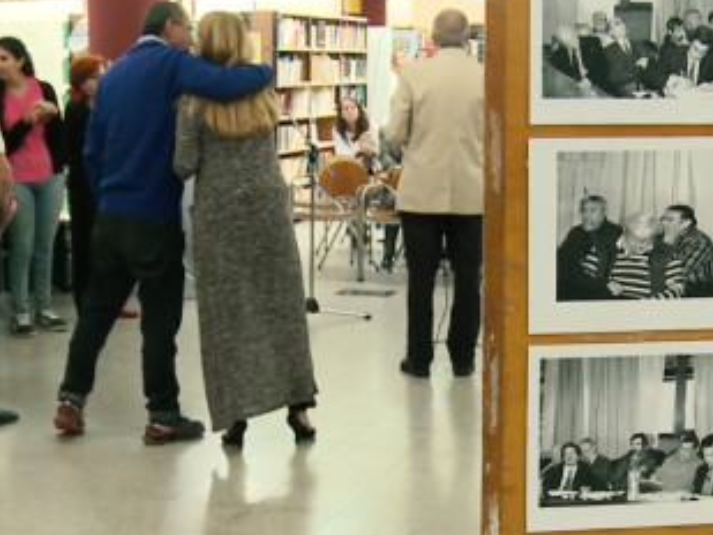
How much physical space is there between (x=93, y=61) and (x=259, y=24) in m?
5.23

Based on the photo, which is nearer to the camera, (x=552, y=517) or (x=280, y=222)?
(x=552, y=517)

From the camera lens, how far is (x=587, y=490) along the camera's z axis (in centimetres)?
211

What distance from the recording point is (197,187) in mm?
4360

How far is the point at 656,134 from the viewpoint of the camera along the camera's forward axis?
6.54ft

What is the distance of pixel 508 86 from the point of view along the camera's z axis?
1949 mm

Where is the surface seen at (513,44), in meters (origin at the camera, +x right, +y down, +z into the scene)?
(0.24, -0.35, 1.94)

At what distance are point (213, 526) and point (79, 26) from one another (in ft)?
48.3

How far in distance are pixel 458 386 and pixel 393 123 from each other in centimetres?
122

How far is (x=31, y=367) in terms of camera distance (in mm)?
6010

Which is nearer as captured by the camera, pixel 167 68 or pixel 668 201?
pixel 668 201

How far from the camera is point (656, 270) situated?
6.70 ft

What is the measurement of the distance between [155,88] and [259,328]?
913mm

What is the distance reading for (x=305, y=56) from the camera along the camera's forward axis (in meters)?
13.6

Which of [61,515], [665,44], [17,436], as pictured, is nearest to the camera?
[665,44]

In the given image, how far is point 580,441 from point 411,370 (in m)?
3.74

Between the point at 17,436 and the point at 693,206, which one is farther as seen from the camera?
the point at 17,436

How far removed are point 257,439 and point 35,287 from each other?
8.45 feet

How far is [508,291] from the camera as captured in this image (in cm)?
201

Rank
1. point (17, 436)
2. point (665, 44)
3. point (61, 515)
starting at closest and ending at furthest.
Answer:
1. point (665, 44)
2. point (61, 515)
3. point (17, 436)

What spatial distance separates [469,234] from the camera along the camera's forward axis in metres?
5.63

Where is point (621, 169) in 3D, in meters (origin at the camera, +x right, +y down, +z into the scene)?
(0.43, -0.16, 2.00)

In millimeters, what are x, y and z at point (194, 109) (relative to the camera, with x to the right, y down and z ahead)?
(-550, -539, 4259)
